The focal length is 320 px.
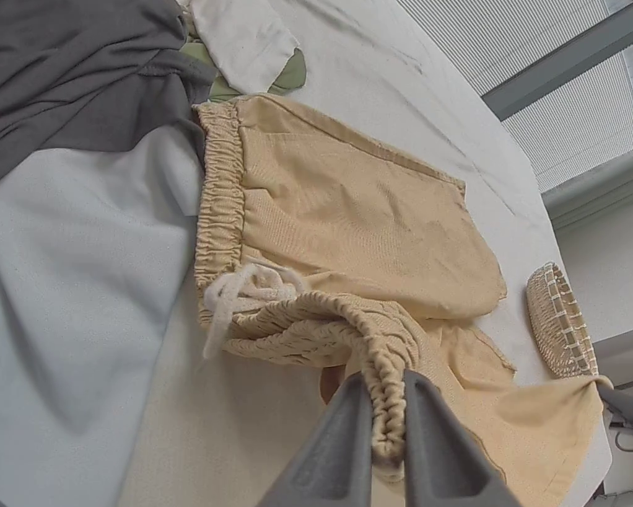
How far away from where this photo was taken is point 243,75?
271 millimetres

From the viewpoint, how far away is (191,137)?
0.20 m

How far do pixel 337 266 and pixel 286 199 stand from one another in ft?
0.22

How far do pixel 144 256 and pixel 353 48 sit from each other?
0.47m

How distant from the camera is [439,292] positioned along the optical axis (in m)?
0.33

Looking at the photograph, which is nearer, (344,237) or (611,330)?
(344,237)

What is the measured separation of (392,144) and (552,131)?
1386 mm

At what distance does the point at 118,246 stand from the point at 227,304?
0.07 meters

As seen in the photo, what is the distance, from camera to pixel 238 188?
21.3cm

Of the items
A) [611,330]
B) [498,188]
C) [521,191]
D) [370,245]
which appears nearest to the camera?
[370,245]

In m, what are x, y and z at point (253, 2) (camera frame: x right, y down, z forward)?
(-0.078, -0.257, 0.277)

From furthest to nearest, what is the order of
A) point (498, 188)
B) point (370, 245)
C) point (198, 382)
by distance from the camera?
1. point (498, 188)
2. point (370, 245)
3. point (198, 382)

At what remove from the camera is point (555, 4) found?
804 mm

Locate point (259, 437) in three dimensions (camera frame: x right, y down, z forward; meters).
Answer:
(-0.040, 0.120, 0.200)

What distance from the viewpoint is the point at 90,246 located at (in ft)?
0.51

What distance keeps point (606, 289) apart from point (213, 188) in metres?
2.18

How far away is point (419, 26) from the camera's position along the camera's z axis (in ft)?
2.95

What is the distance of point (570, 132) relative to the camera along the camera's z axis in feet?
3.98

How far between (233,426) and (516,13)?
150.9 cm

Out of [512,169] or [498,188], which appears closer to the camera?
[498,188]

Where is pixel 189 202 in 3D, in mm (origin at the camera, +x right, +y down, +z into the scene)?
(-81, -30, 201)

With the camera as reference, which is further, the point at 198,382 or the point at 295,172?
the point at 295,172

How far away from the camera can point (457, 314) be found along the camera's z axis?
1.138 feet
